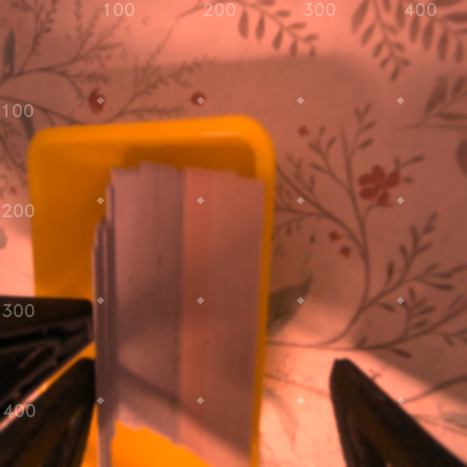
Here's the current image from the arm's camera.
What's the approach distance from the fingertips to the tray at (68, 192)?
0.041 m ahead.
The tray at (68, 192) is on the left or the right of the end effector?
Easy: left.
